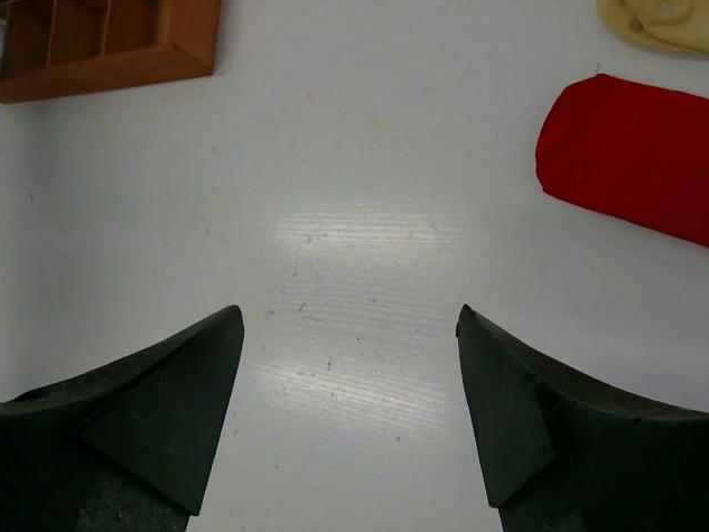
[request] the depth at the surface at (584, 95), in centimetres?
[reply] 27.0 cm
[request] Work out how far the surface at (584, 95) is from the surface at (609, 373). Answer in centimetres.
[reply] 17.3 cm
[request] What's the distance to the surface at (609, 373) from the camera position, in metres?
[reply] 0.263 m
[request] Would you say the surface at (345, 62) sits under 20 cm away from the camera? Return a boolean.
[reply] false
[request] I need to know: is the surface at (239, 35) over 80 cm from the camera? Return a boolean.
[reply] false
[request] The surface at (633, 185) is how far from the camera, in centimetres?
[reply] 25.7 cm
